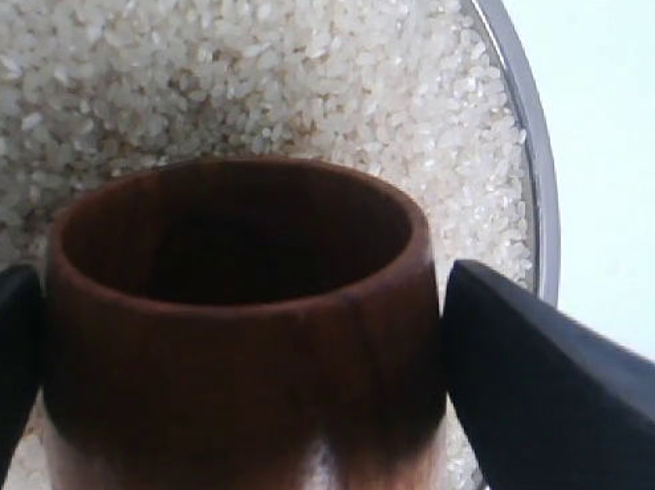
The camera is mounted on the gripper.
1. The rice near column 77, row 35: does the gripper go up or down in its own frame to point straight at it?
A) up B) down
A
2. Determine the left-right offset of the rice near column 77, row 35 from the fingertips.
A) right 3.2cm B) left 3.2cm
B
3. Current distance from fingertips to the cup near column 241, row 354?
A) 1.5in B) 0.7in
A
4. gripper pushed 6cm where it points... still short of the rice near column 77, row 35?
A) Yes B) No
B
